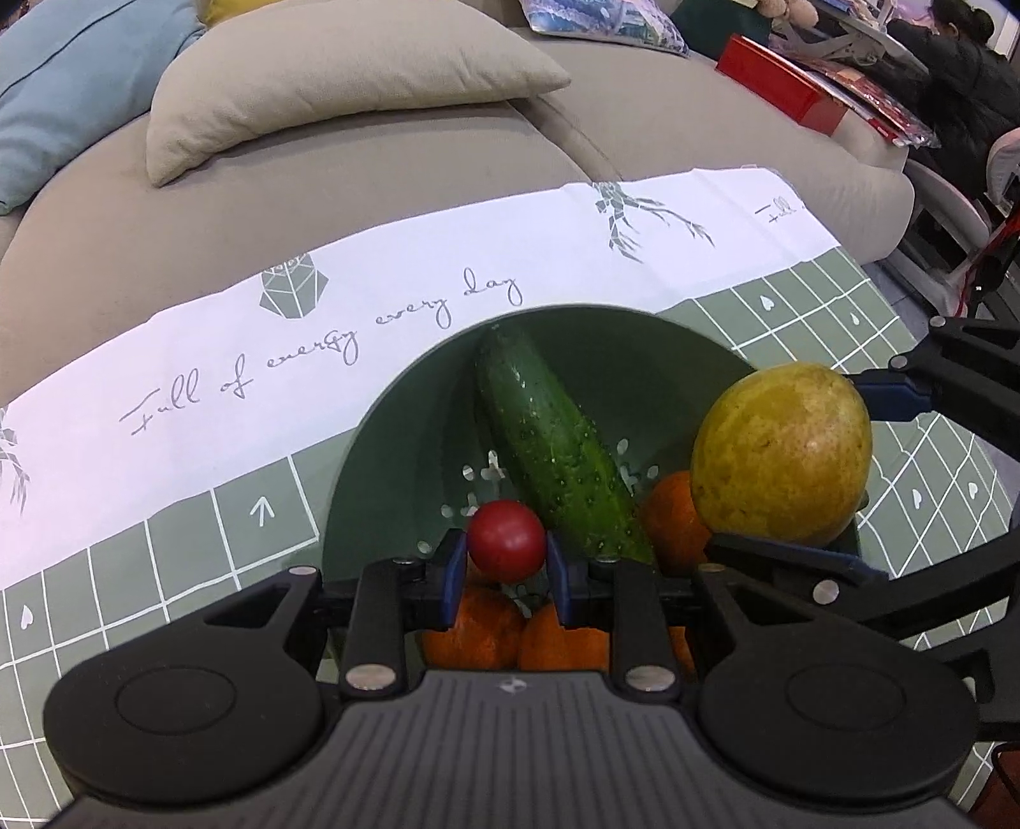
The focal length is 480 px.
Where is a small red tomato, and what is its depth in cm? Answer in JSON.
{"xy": [506, 541], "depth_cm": 14.7}
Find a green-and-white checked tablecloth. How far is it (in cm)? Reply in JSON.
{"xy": [190, 542], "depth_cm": 19.9}
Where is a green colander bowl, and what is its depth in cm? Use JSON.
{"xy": [396, 446], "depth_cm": 17.3}
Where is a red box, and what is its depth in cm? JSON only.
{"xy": [787, 95], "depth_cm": 61.2}
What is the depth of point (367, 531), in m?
0.158
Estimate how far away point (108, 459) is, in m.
0.212
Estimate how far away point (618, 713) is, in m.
0.053
